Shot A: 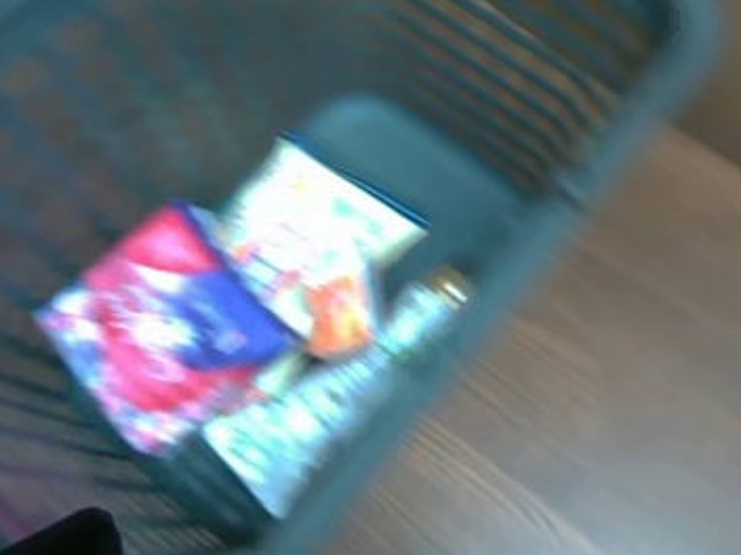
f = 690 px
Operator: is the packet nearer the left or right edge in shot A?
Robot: left
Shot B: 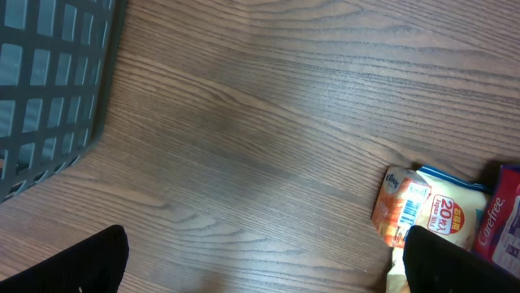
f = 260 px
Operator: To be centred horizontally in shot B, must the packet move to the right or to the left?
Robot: left
